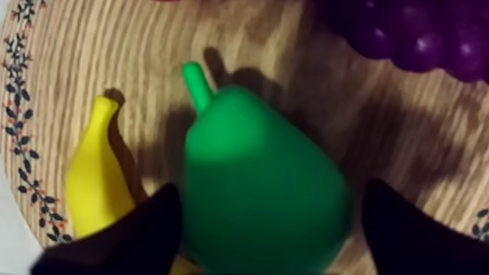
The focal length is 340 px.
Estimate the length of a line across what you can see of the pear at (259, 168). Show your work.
Physical size ≈ 5.3 cm
Endpoints: (183, 168), (338, 170)
Size in pixels = √((338 - 183)² + (170 - 168)²) = 155 px
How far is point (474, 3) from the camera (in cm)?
8.8
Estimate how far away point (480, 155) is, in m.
0.144
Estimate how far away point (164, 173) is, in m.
0.151
